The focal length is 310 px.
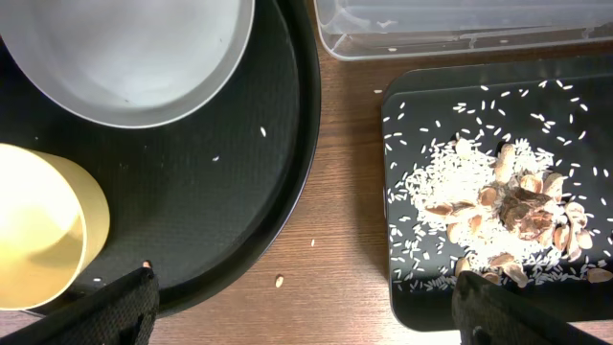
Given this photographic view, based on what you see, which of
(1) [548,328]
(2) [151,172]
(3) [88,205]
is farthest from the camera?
(2) [151,172]

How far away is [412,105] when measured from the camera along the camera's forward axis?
0.247 metres

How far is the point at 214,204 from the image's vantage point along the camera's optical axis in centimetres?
25.8

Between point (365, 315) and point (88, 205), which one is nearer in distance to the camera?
point (88, 205)

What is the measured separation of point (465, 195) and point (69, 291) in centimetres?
34.8

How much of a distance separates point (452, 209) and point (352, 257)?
0.090 m

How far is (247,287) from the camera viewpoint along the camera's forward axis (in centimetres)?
26.9

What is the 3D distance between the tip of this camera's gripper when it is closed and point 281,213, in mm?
157

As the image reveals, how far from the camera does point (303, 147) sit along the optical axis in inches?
9.54

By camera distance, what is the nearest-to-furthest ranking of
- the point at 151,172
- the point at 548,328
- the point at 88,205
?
the point at 548,328, the point at 88,205, the point at 151,172

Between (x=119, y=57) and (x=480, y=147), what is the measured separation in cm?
29.7

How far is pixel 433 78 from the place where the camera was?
243 mm

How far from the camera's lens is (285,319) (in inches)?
10.66

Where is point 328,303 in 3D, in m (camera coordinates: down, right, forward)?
(0.114, 0.021, 0.268)

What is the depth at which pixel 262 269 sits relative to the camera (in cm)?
26.7

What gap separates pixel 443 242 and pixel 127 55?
0.298m

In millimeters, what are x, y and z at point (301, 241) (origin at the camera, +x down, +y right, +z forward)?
(60, -2, 263)

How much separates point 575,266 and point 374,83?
0.226 m

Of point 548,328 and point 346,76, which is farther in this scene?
point 346,76

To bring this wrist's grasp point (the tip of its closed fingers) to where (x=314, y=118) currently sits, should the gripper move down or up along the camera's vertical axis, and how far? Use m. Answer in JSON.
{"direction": "up", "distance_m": 0.075}

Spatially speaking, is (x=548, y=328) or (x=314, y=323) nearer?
(x=548, y=328)

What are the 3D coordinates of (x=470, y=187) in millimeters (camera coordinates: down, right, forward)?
(13, 135, 250)

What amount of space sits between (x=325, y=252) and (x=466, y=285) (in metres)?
0.182

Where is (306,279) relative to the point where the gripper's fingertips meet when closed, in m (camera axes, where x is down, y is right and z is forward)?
(0.058, 0.002, 0.172)

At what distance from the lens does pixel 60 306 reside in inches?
10.57

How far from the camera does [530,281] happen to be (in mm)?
258

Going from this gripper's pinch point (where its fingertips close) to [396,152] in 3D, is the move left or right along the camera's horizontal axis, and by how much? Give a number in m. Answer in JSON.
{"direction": "right", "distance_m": 0.075}
